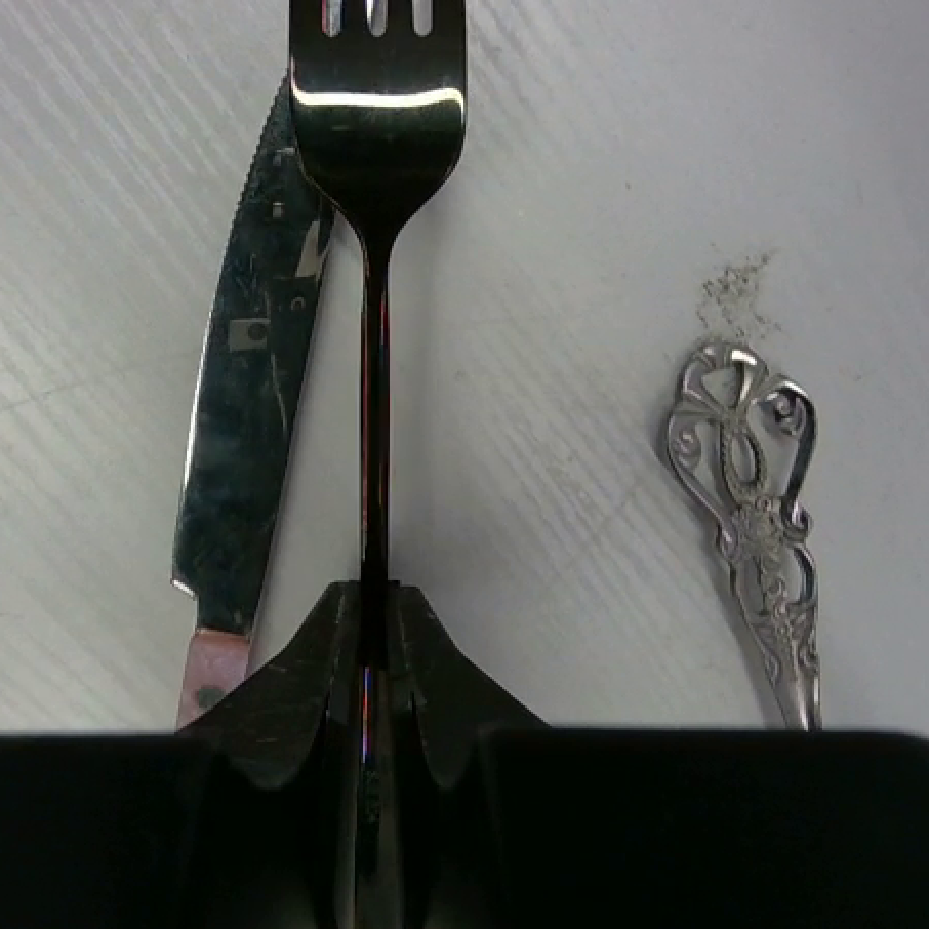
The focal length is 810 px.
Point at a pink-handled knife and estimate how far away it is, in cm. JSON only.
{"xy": [247, 411], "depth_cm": 13.8}
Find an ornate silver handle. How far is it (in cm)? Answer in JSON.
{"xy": [753, 523], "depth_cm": 14.9}
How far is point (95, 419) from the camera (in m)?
0.14
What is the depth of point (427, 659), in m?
0.10
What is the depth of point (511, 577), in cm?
15.3
